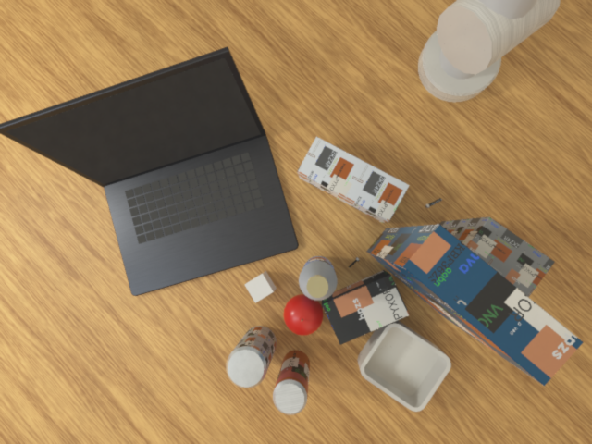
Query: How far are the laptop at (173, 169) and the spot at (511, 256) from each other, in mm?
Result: 593mm
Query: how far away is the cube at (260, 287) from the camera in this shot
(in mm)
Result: 592mm
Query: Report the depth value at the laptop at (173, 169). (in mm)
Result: 641mm
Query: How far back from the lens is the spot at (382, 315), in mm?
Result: 550mm
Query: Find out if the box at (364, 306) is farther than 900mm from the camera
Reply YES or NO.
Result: NO
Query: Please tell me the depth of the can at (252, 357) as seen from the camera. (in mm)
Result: 506mm
